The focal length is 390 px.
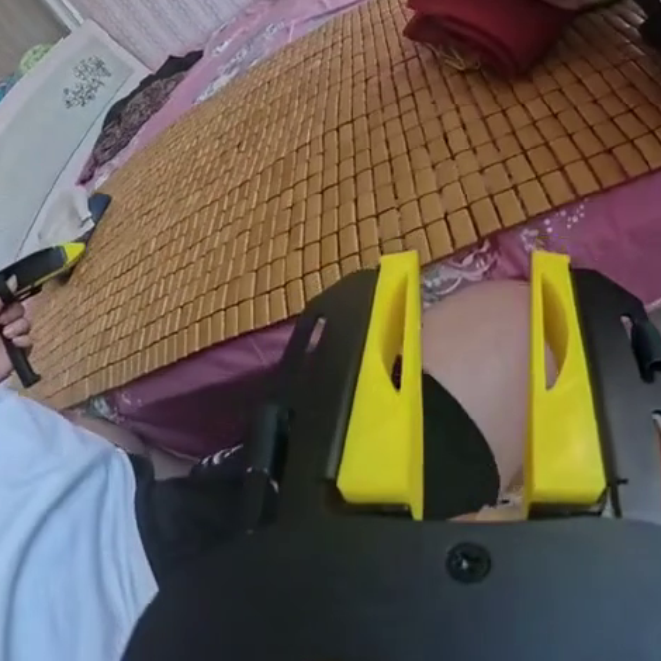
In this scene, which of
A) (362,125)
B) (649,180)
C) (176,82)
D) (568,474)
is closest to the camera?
(568,474)

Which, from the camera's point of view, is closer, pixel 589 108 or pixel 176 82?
pixel 589 108

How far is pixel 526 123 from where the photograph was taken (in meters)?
0.322

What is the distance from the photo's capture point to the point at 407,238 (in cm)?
35.6

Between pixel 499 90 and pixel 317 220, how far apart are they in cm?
26.5

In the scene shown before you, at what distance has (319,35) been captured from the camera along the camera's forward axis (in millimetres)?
764

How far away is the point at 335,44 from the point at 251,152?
1.013ft

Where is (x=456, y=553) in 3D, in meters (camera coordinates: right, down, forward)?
(0.015, 0.032, 0.051)

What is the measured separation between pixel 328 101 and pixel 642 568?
0.673 meters

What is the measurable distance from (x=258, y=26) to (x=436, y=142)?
123.3 cm

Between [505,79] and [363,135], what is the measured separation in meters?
0.199

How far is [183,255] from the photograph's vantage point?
2.031 feet

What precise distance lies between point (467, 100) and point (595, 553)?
0.478 m

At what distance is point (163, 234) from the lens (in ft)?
2.325

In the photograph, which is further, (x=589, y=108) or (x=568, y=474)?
(x=589, y=108)

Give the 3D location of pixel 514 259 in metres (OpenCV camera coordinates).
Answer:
(0.158, -0.060, 0.313)

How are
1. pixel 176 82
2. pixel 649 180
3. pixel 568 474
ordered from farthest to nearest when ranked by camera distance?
pixel 176 82
pixel 649 180
pixel 568 474

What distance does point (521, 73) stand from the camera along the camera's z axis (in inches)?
13.77

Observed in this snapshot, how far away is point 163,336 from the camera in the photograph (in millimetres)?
555

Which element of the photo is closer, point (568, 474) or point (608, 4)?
point (568, 474)

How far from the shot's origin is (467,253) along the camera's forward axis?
31.9 centimetres

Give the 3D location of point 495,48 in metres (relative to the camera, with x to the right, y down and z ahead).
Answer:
(0.165, -0.314, 0.335)

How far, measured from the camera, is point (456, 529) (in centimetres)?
5.2
